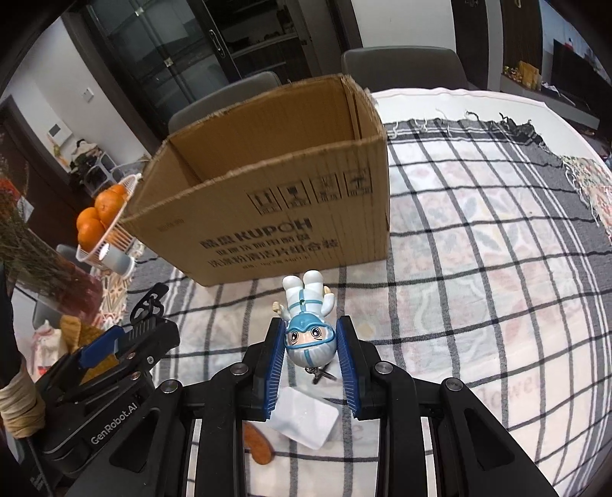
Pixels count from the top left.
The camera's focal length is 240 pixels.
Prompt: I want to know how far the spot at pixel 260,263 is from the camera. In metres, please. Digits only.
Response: 0.237

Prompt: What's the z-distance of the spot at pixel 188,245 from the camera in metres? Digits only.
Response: 0.200

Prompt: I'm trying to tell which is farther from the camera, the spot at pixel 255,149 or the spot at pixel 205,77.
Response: spot at pixel 205,77

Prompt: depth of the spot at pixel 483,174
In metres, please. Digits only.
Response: 0.260

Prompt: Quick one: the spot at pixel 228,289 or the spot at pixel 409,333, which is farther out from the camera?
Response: spot at pixel 228,289

